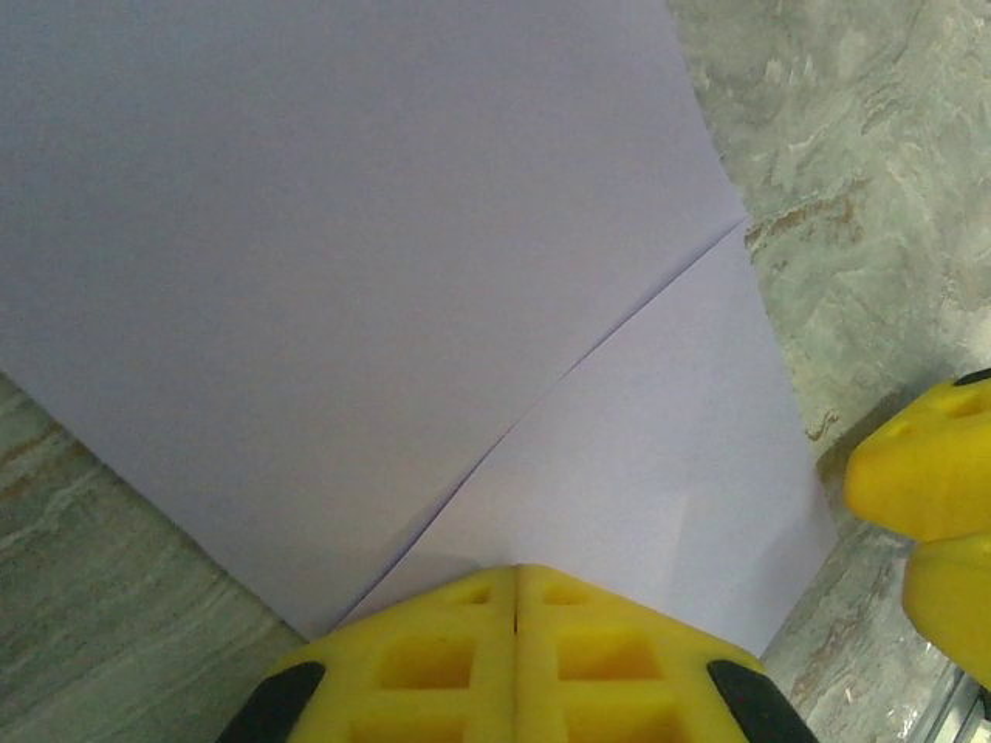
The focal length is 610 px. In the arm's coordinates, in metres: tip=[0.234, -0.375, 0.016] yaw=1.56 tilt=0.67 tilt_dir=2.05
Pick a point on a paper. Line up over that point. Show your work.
Paper: pixel (658, 480)
Going straight down, the gripper lands at: (505, 596)
Gap right in the picture ≈ 0.034 m
Gap up in the picture ≈ 0.012 m
Picture right, in the arm's axes = (cos(yaw), sin(yaw)) = (cos(1.56), sin(1.56)) = (0.011, 1.000)
Picture up, in the arm's axes = (-sin(yaw), cos(yaw)) = (-1.000, 0.011)
Move = gap right · picture right + gap up · picture up = 0.034 · (0.011, 1.000) + 0.012 · (-1.000, 0.011) = (-0.012, 0.034) m
Goal = tip + move = (0.234, -0.375) + (-0.012, 0.034) = (0.222, -0.341) m
Length of the move = √((-0.012)² + 0.034²) = 0.036 m
Lined up already (within 0.02 m)? 0.036 ≥ 0.02, so no
